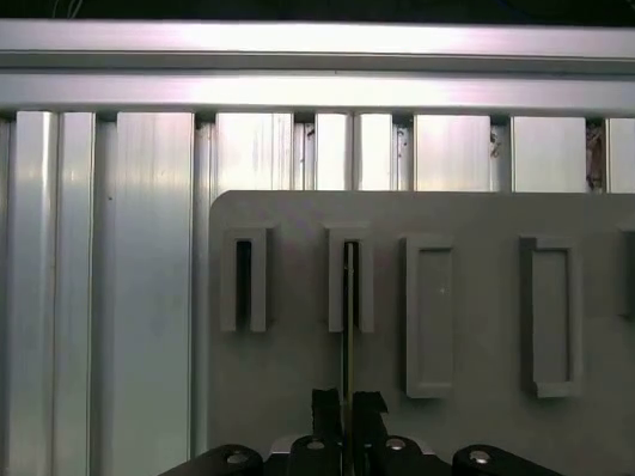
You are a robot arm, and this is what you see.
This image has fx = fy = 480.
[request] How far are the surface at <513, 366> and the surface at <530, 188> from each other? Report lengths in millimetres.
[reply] 70mm.
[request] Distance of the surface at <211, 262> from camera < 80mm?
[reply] No.
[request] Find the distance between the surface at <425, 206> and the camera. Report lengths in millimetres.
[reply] 182mm.
